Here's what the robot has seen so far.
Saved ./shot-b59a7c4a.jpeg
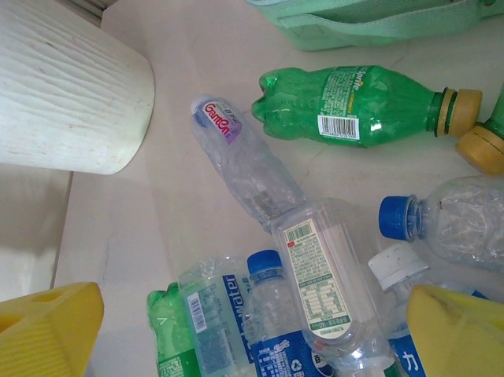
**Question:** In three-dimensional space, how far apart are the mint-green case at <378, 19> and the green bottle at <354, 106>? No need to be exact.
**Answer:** 0.06 m.

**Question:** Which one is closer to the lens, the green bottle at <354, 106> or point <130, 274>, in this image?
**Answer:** The green bottle at <354, 106>.

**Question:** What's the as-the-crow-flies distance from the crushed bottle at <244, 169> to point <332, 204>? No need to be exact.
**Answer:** 0.09 m.

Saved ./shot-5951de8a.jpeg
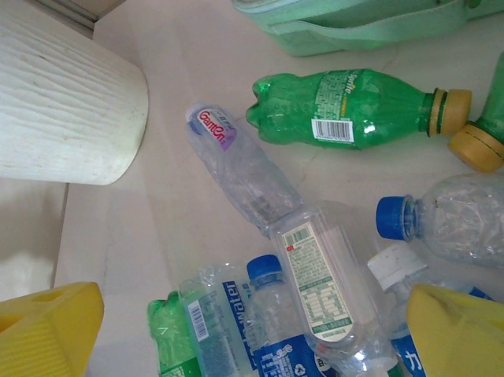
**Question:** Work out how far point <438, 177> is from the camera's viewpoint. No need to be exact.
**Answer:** 0.22 m.

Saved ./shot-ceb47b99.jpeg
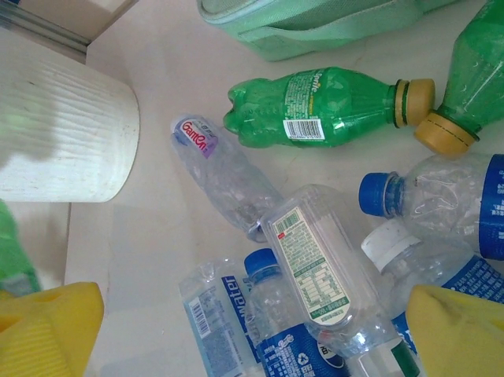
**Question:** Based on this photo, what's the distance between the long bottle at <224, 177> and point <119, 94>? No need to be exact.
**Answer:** 0.30 m.

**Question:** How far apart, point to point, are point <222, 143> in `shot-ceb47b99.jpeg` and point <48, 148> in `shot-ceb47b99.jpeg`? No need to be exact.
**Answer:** 0.25 m.

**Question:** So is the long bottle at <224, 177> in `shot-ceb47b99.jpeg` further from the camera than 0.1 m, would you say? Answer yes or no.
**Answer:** Yes.

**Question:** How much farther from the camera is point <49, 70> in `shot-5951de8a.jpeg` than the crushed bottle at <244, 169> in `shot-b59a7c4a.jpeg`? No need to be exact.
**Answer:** 0.09 m.

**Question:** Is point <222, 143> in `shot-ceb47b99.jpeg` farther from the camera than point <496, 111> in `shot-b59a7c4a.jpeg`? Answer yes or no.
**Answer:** Yes.

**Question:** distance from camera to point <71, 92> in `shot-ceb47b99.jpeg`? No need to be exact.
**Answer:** 0.41 m.

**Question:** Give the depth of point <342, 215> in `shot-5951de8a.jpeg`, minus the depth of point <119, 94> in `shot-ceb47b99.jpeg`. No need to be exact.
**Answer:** -0.26 m.

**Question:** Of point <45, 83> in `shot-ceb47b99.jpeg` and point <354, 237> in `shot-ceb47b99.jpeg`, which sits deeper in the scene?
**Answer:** Point <45, 83> in `shot-ceb47b99.jpeg`.

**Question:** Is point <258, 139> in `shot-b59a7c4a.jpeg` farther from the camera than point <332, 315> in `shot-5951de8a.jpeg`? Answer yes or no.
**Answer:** Yes.

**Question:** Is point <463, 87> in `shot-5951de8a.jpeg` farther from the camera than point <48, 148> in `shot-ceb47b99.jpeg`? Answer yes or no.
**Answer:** No.

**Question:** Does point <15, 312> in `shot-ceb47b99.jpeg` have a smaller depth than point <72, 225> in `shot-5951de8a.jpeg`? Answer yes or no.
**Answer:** Yes.

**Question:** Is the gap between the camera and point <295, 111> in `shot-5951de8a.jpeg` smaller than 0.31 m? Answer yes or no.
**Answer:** Yes.

